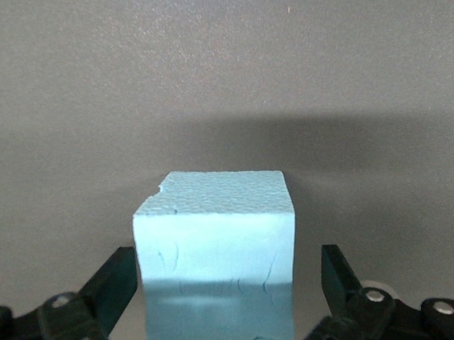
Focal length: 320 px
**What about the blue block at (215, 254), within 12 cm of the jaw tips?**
Yes

